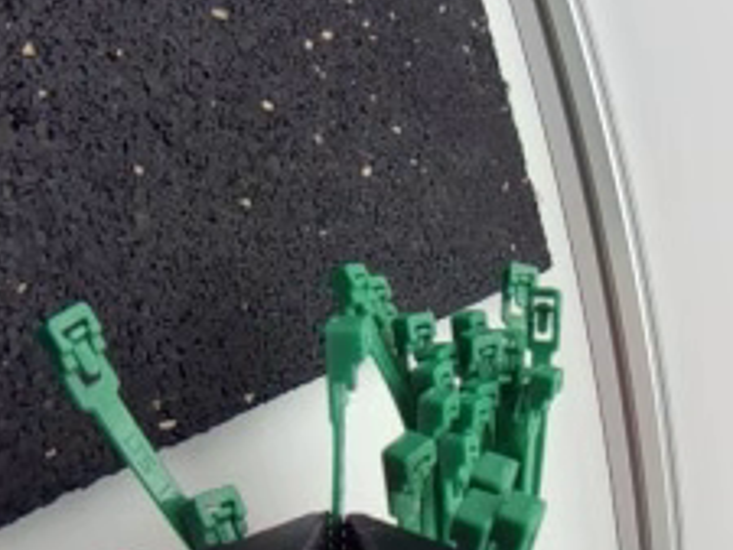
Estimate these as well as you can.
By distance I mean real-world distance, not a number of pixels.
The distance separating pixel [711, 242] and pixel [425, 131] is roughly 9.9 inches.
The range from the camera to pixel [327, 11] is 9.8 inches.
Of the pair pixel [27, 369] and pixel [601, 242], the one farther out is pixel [601, 242].
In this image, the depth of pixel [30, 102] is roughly 5.9 inches.
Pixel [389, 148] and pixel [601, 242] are 9.0 inches apart.
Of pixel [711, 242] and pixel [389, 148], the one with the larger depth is pixel [711, 242].
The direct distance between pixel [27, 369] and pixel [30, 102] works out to 2.3 inches.
